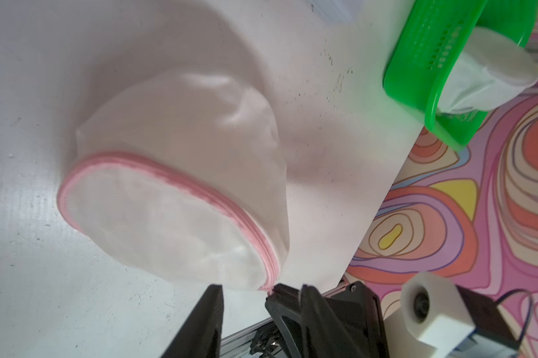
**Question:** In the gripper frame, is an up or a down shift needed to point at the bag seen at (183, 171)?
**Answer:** You'd move up.

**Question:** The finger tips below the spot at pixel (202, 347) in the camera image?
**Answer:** Nope.

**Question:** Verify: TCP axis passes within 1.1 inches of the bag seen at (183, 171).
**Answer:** nope

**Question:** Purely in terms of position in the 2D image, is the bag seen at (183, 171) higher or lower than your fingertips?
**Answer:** In the 2D image, the bag seen at (183, 171) appears higher than the fingertips.

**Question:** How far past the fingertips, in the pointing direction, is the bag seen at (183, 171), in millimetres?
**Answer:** It's 48 millimetres.

